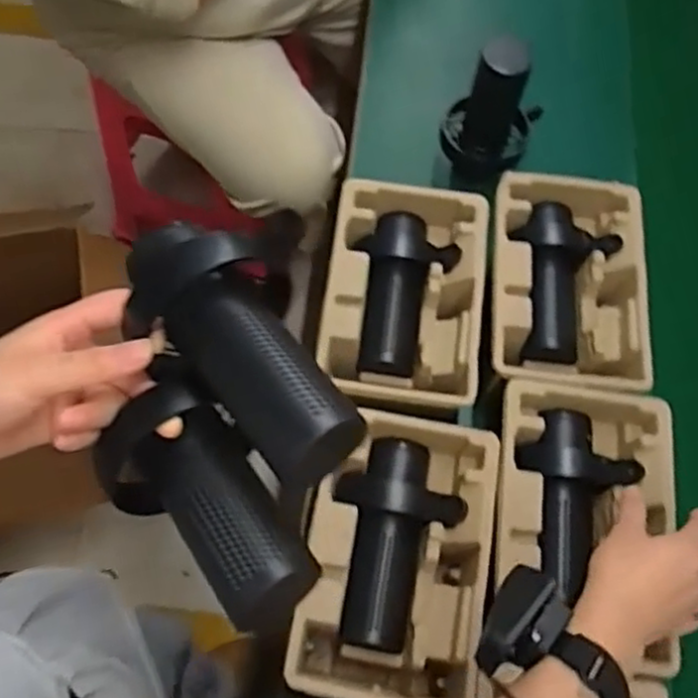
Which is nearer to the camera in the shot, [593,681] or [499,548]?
[593,681]

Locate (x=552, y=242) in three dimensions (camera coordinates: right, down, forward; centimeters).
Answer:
(20.0, -10.5, 70.2)

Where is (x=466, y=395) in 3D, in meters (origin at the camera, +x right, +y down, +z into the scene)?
(0.104, 0.041, 0.636)

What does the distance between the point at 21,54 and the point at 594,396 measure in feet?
5.802

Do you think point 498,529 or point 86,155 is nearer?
point 498,529

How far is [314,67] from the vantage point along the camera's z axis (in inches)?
59.62

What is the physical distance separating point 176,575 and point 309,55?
3.534ft

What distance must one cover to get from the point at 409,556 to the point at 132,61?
2.708ft

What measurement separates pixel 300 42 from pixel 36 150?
76.5cm

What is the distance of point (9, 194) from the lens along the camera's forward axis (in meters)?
1.764

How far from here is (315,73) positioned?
152.5cm

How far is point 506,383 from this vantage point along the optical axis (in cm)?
64.3

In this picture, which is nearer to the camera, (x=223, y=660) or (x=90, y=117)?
(x=223, y=660)

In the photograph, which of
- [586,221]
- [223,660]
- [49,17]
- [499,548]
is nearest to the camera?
[499,548]

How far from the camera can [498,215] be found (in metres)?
0.709

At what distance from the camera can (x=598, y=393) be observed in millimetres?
641

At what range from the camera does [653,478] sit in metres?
0.612

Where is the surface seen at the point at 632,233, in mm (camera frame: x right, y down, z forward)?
(278, -114, 703)

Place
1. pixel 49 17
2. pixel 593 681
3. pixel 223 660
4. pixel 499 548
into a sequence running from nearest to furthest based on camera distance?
pixel 593 681 < pixel 499 548 < pixel 49 17 < pixel 223 660

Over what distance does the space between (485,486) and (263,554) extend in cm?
28.0

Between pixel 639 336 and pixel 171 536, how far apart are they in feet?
3.305

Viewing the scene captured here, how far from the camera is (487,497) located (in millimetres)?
601

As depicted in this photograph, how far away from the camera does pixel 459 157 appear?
81.3cm
